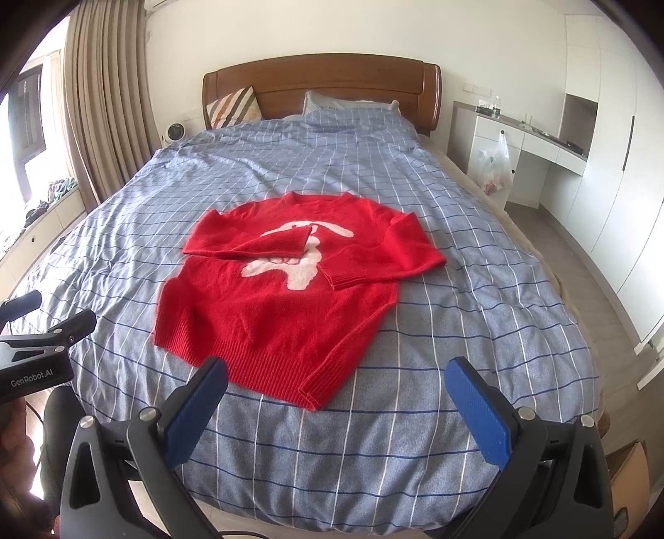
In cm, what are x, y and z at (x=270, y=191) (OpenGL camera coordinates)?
(-16.8, 24.0, -62.0)

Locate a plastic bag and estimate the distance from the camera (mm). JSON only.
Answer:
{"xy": [496, 166], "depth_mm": 1286}

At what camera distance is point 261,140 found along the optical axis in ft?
3.643

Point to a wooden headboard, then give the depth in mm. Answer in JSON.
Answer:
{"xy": [324, 83], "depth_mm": 1353}

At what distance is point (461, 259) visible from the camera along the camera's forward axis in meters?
0.419

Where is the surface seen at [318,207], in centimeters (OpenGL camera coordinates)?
(-3.6, 16.5, -53.8)

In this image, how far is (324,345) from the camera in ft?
0.955

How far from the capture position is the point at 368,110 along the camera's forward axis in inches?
51.05

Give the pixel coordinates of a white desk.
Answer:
(535, 145)

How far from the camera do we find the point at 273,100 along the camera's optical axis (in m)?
1.441

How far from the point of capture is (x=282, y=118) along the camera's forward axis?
4.569 ft

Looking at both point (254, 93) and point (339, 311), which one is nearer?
point (339, 311)

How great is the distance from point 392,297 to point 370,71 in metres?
1.743

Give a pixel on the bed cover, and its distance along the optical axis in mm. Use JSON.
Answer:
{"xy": [477, 270], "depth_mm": 393}

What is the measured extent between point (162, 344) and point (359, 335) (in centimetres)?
26.1

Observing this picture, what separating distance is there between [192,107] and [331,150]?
1662 mm

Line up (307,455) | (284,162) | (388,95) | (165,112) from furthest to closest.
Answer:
(165,112) > (388,95) > (284,162) > (307,455)

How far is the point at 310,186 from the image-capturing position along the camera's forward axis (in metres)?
0.628

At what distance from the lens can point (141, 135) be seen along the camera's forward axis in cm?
154.4

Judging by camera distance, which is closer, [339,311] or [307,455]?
[307,455]

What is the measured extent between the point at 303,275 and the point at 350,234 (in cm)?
13.7
